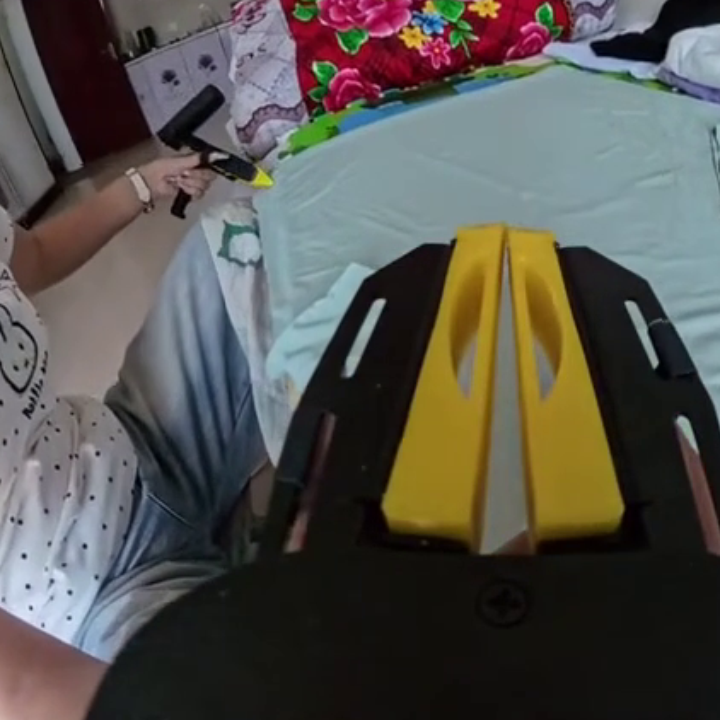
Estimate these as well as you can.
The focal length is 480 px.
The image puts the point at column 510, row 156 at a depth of 67 centimeters.
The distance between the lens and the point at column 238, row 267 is 89 centimeters.
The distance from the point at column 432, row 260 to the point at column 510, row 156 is 67 centimeters.
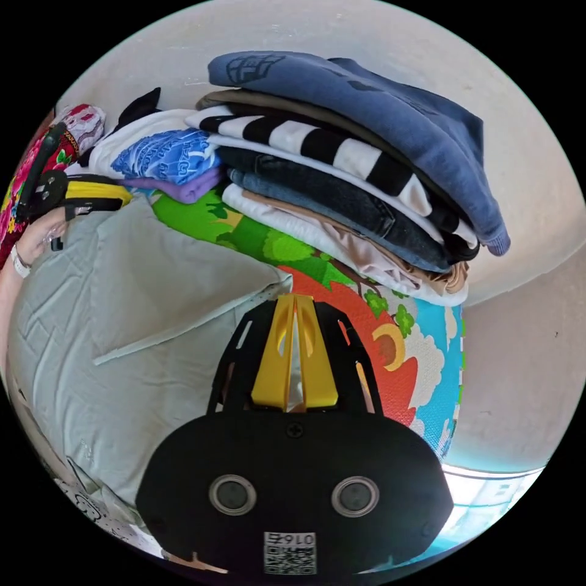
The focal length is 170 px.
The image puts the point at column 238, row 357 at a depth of 7 centimeters.
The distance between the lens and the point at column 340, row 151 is 14 centimeters.
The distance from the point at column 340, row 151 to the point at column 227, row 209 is 24 centimeters.
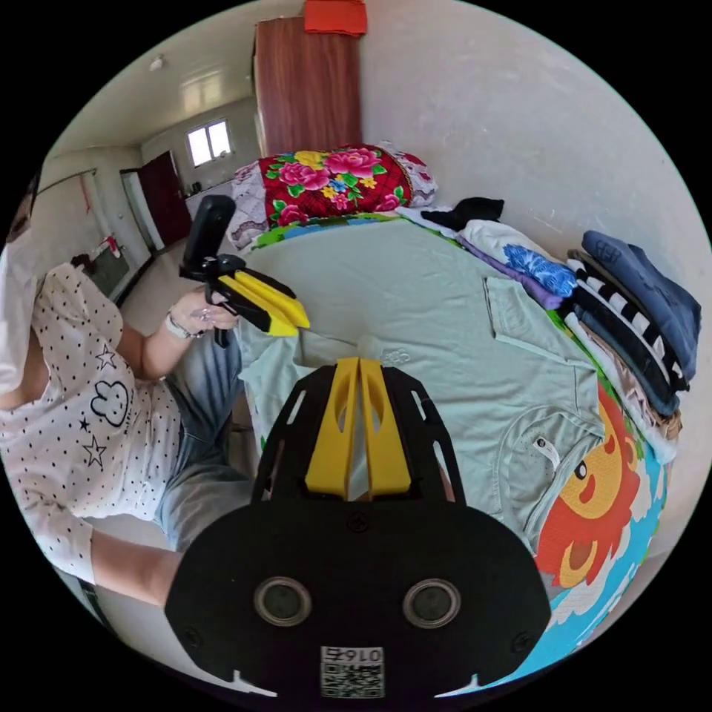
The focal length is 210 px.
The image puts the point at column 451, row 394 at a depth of 31 centimeters.
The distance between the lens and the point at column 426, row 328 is 40 centimeters.
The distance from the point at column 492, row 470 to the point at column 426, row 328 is 28 centimeters.
